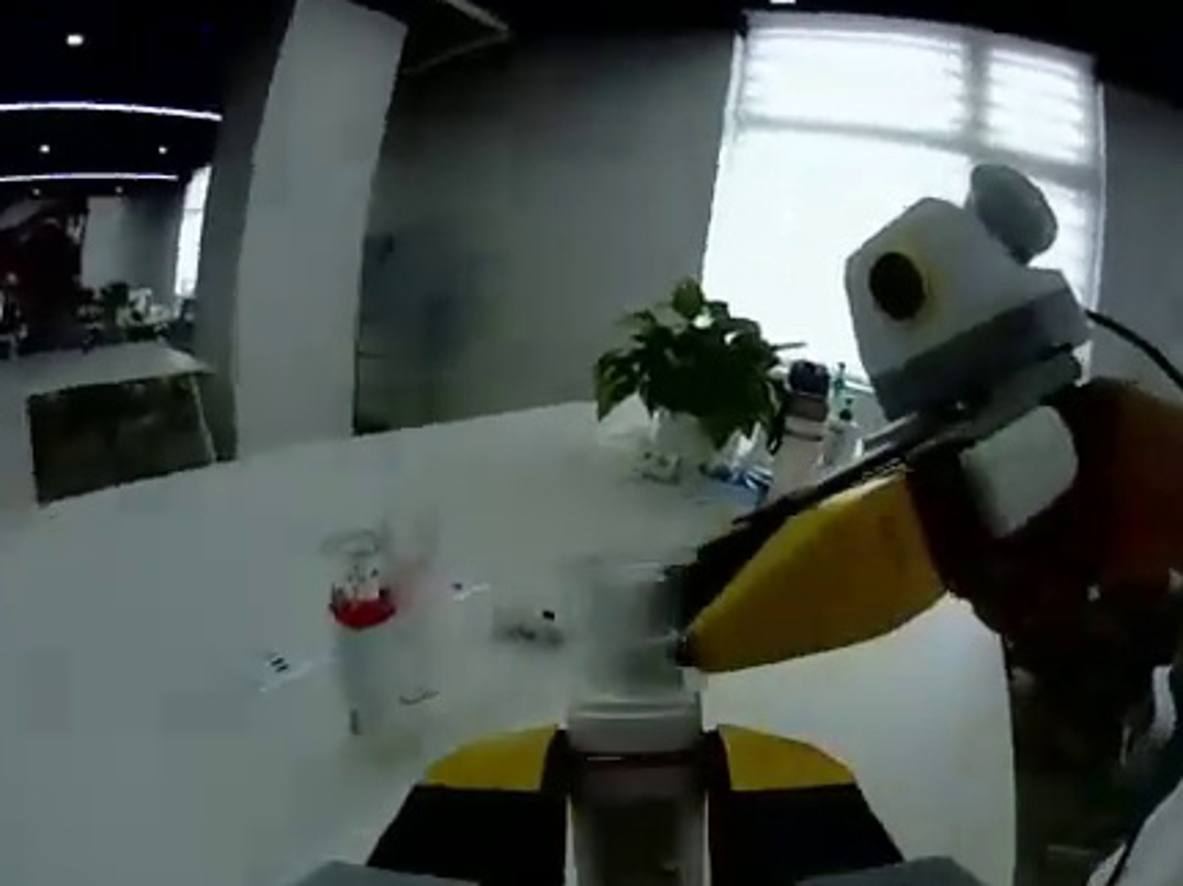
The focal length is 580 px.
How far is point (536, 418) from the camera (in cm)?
145.8
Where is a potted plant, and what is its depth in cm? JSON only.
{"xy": [698, 360], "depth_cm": 102.7}
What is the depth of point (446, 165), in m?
3.01
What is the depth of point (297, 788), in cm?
30.1
